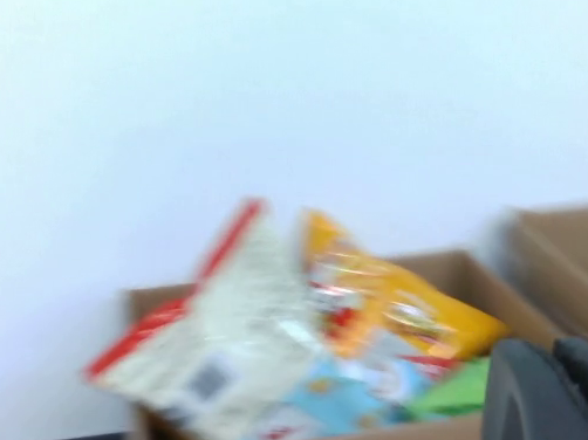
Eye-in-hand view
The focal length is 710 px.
Q: which is nearer, the spot at pixel x=508, y=416 or the spot at pixel x=199, y=220
A: Looks like the spot at pixel x=508, y=416.
Q: Quick check: how far is the spot at pixel x=199, y=220 from the spot at pixel x=409, y=276?
A: About 18.8 centimetres apart.
Q: In the actual world, the spot at pixel x=128, y=345 is how far from the spot at pixel x=508, y=416?
A: Roughly 38.5 centimetres.
Q: State how much farther from the camera the spot at pixel x=424, y=78 is than the spot at pixel x=175, y=311.
A: 14.5 centimetres, approximately.
Q: What's the z-distance of the spot at pixel x=401, y=158 from the camera?
A: 63.0 centimetres.
